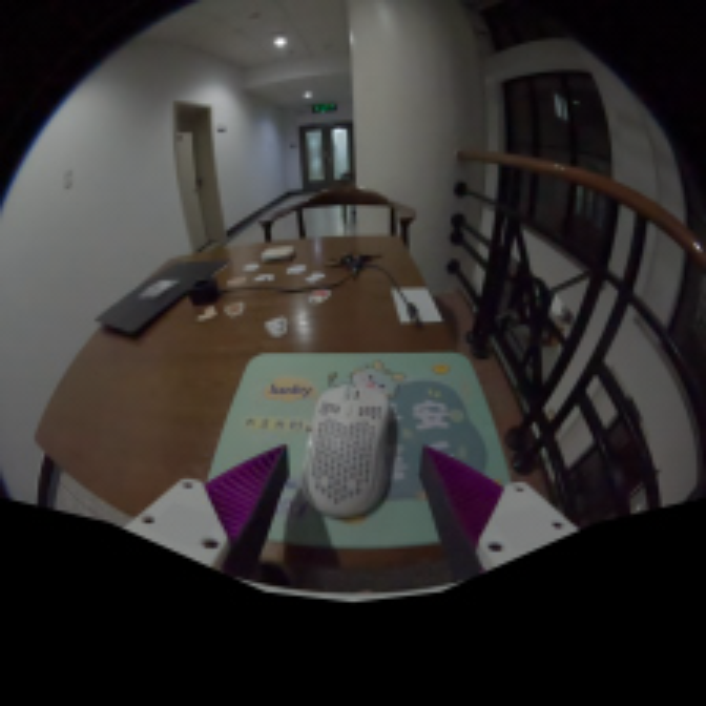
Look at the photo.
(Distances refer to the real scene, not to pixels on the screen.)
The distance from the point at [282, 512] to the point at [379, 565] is 0.08 m.
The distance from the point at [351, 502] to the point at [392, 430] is 0.08 m.
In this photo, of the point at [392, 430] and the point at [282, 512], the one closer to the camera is the point at [282, 512].
